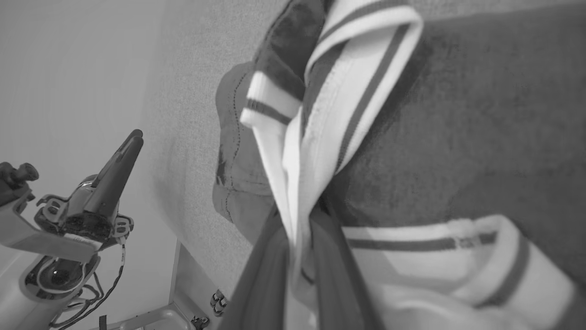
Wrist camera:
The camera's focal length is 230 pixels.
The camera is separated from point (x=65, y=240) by 21 centimetres.
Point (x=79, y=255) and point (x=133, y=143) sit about 13 centimetres from each other.
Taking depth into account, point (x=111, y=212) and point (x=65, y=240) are 4 centimetres apart.
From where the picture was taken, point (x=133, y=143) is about 27 centimetres away.
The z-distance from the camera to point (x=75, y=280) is 23 centimetres.
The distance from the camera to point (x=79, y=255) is 22 centimetres.
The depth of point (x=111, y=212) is 24 centimetres.
